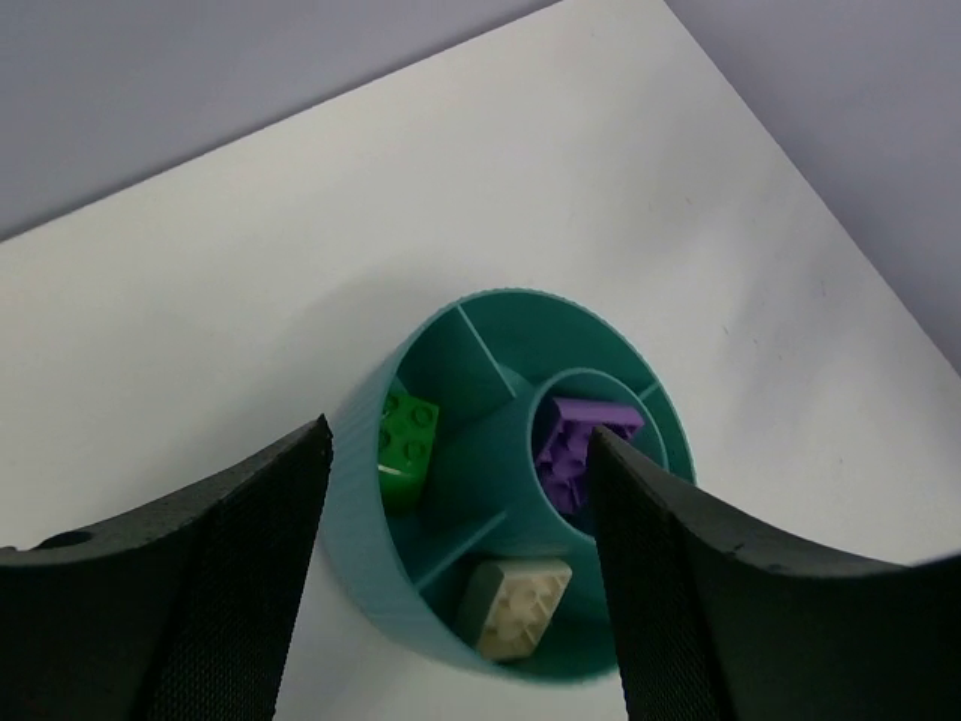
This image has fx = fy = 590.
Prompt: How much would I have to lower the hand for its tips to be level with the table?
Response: 13.9 centimetres

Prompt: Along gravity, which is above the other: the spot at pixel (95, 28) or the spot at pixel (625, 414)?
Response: the spot at pixel (625, 414)

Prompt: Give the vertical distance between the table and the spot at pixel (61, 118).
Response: 5.3 centimetres

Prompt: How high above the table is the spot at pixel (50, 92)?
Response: 6.8 centimetres

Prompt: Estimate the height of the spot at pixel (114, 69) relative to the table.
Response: 6.9 centimetres

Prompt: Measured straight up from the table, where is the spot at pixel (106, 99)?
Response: 5.5 centimetres

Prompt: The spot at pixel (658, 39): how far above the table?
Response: 0.0 centimetres

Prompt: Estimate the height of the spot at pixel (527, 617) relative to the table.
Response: 6.4 centimetres

